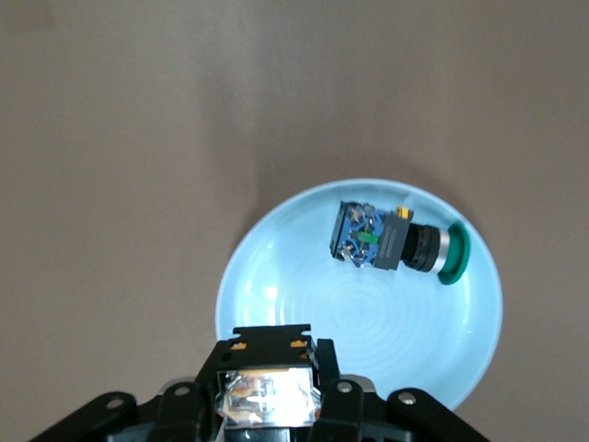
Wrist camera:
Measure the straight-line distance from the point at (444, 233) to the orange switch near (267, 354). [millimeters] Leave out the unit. 133
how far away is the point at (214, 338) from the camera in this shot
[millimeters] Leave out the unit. 248
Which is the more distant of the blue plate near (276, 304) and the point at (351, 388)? blue plate near (276, 304)
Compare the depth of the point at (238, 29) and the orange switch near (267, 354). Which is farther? point at (238, 29)
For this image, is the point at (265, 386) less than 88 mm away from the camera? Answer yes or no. no
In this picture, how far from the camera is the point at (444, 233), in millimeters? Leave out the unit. 211
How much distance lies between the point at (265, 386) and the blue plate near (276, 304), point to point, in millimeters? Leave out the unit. 121
